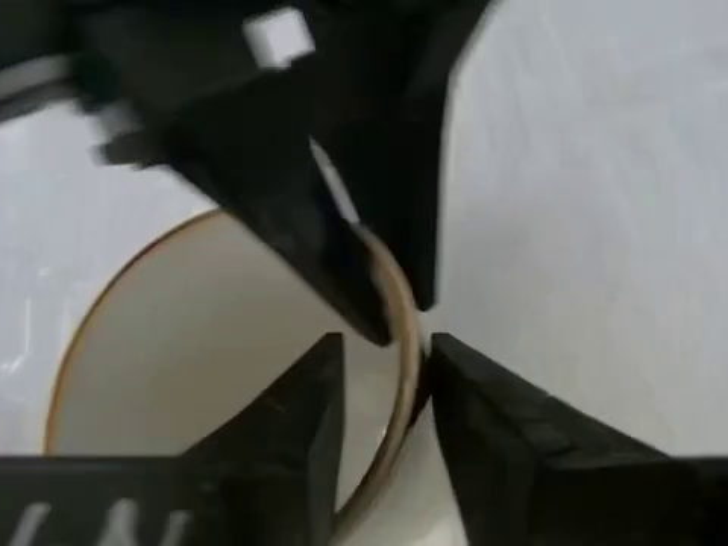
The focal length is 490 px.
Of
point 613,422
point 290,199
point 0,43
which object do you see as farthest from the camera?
point 613,422

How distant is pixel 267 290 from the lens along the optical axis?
150 millimetres

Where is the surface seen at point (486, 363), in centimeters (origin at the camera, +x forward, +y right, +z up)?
(9.0, 2.2, -1.6)

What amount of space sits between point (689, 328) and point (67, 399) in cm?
23.1

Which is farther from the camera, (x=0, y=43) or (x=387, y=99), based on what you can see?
(x=387, y=99)

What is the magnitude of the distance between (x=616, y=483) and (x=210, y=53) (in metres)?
0.079

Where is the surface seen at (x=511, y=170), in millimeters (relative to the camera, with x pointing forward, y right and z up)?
(240, 71, 49)

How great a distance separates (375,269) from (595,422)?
0.201 feet

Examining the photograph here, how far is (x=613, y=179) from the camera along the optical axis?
229 millimetres

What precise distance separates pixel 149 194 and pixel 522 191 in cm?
20.4

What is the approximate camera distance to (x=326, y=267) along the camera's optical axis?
10.9cm

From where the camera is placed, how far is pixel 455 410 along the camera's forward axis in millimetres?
89

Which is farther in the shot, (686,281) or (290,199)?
(686,281)

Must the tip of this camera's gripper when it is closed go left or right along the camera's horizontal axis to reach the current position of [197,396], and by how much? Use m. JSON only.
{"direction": "left", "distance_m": 0.056}

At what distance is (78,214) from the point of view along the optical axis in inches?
11.24

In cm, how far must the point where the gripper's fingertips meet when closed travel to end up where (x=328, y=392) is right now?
3.5

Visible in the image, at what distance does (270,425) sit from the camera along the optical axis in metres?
0.065

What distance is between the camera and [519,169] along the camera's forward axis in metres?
0.239

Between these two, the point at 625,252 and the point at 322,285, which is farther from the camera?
the point at 625,252

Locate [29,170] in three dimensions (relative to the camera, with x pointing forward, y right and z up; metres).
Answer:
(0.305, -0.215, 0.066)

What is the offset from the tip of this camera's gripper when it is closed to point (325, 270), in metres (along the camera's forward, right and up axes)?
(-0.001, -0.014, 0.021)

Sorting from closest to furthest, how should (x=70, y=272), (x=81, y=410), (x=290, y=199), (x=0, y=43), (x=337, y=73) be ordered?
(x=0, y=43) < (x=290, y=199) < (x=337, y=73) < (x=81, y=410) < (x=70, y=272)

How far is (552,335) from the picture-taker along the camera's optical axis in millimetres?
213

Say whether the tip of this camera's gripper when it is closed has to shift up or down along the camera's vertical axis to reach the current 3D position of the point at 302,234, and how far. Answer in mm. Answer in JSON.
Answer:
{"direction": "up", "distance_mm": 28}

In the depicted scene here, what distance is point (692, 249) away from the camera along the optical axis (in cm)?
21.3

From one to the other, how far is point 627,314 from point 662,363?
0.075 feet

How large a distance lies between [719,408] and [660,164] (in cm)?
10.7
